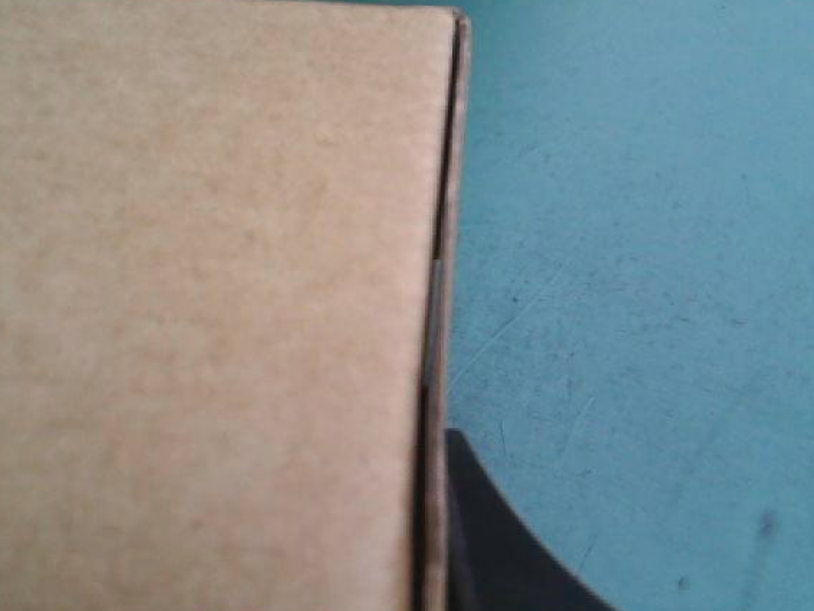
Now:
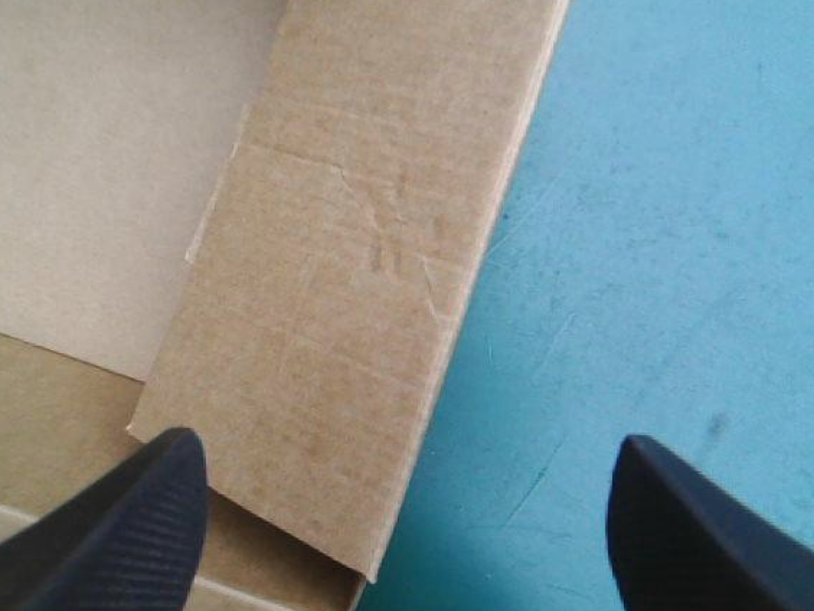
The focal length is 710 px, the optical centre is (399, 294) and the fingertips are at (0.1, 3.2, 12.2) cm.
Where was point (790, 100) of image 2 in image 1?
[777, 205]
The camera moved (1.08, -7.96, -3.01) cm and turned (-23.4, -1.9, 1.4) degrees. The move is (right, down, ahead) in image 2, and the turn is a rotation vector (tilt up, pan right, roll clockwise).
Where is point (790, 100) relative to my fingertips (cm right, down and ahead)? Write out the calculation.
Match in image 1: (777, 205)
Lens distortion: small
Corrected for the turn = (777, 205) rotated by (23.4, 1.9, -1.4) degrees = (864, -143)
Shift in y = -143 - 100 = -243 px
Pixels from centre = -143 - 294 = -437 px
Depth = (focal length * move down - pixels from centre * move ahead) / shift = (710 * (-7.96) - (-437) * (-3.01)) / (-243) = (-5651.6 - 1315.37) / (-243) = -6966.97 / (-243) = 28.7 cm
Right of the camera ≈ 15.6 cm
Down from the camera ≈ -7.8 cm
Offset = (right, down, depth) - fingertips = (15.6, -7.8, 28.7) - (0.1, 3.2, 12.2) = (15.5, -11.0, 16.5) cm
Between the fingers? no
